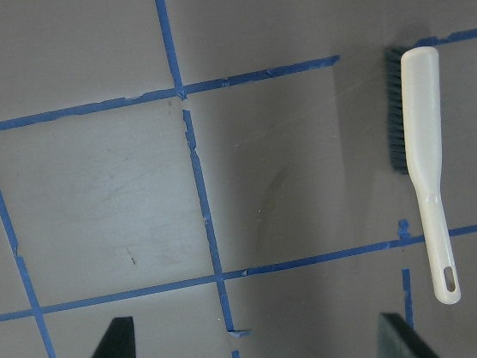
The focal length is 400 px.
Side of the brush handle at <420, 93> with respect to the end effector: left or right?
right
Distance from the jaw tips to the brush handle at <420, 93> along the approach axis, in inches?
10.6
